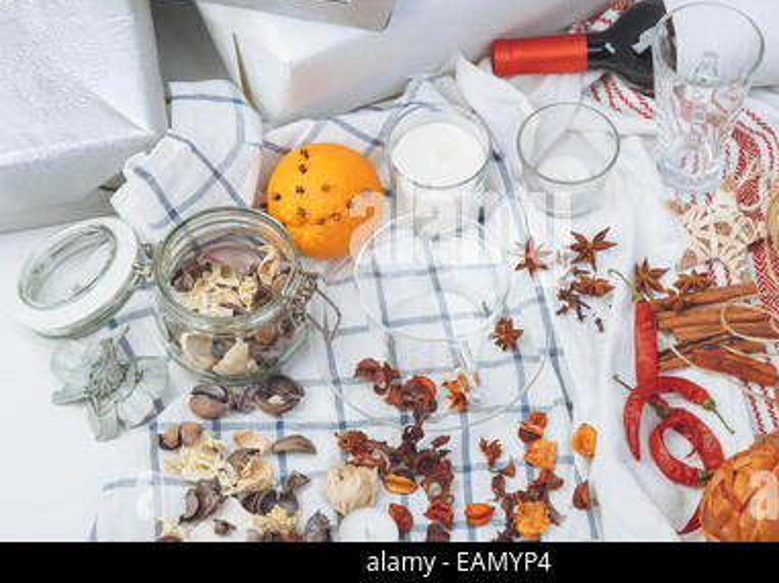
Prompt: From end to end, how long is the glass jar? Round it. Don't use digits.
Response: Twenty-one centimetres.

Prompt: Before I pick it up, is the glass tumbler at (700, 88) wider than 3 centimetres?
Response: Yes.

Prompt: Looking at this picture, how long is the glass jar lid? Round it. Don't use digits.
Response: Ten centimetres.

